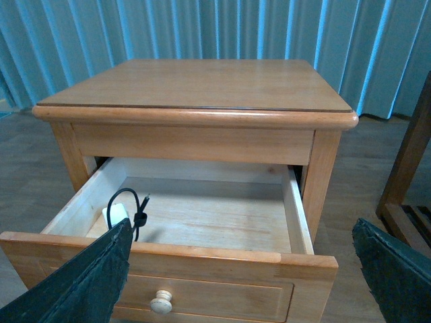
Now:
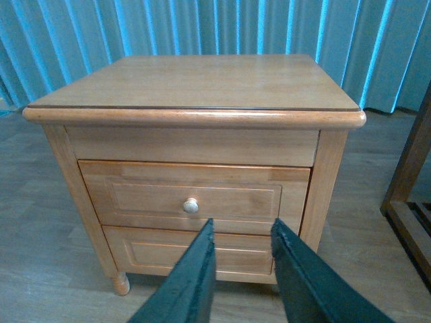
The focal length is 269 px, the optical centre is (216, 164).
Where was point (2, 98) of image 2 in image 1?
[4, 100]
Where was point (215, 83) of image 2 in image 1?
[215, 85]
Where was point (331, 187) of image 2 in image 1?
[326, 185]
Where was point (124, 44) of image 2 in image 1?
[127, 47]
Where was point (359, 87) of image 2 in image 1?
[357, 93]
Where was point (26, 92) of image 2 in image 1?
[29, 94]
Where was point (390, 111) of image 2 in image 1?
[387, 117]
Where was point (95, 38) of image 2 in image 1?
[98, 42]
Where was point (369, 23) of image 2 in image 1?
[366, 31]
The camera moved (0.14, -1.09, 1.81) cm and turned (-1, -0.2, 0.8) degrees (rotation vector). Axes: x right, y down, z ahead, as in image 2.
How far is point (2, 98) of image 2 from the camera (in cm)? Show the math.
In image 1: (4, 100)
Lens distortion: small
Corrected for the turn = (4, 100) rotated by (1, 0.2, -0.8) degrees = (4, 98)
Parallax in x = 4 - 2 = 2 px, too small to triangulate
Estimated depth ≈ 181.1 cm
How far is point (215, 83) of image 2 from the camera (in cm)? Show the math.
In image 1: (215, 85)
Lens distortion: small
Corrected for the turn = (215, 85) rotated by (1, 0.2, -0.8) degrees = (215, 80)
Parallax in y = 80 - 83 = -3 px, too small to triangulate
Estimated depth ≈ 45.9 cm
